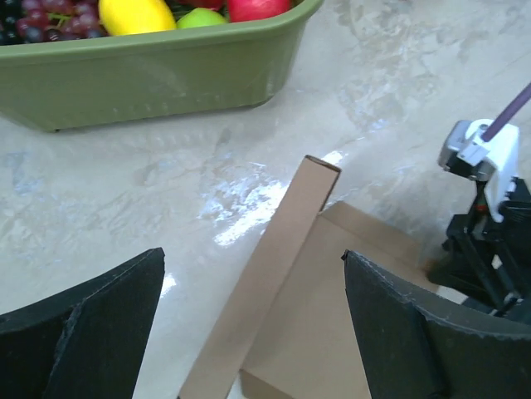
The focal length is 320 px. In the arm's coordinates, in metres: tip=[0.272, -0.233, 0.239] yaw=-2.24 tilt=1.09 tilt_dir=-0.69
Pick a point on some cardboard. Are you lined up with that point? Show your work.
Cardboard: at (212, 374)
Going straight down, the gripper lands at: (252, 267)
Error right in the image: about -0.026 m
Error up in the image: about -0.073 m
Image right, in the arm's axes = (cos(yaw), sin(yaw)) = (cos(-2.24), sin(-2.24)) = (-0.620, -0.784)
Image up, in the arm's axes = (-sin(yaw), cos(yaw)) = (0.784, -0.620)
Move = error right * image right + error up * image up = -0.026 * (-0.620, -0.784) + (-0.073) * (0.784, -0.620) = (-0.041, 0.066) m
Target = tip + move = (0.272, -0.233) + (-0.041, 0.066) = (0.231, -0.167) m
Length of the move = sqrt((-0.041)^2 + 0.066^2) = 0.078 m
Lined up (within 0.02 m)? 0.078 >= 0.02, so no
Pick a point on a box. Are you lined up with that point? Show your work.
Box: at (75, 83)
Going straight down, the gripper lands at: (252, 267)
Error right in the image: about -0.156 m
Error up in the image: about 0.155 m
Image right, in the arm's axes = (cos(yaw), sin(yaw)) = (cos(-2.24), sin(-2.24)) = (-0.620, -0.784)
Image up, in the arm's axes = (-sin(yaw), cos(yaw)) = (0.784, -0.620)
Move = error right * image right + error up * image up = -0.156 * (-0.620, -0.784) + 0.155 * (0.784, -0.620) = (0.218, 0.026) m
Target = tip + move = (0.272, -0.233) + (0.218, 0.026) = (0.490, -0.207) m
Length of the move = sqrt(0.218^2 + 0.026^2) = 0.220 m
Lined up (within 0.02 m)? 0.220 >= 0.02, so no
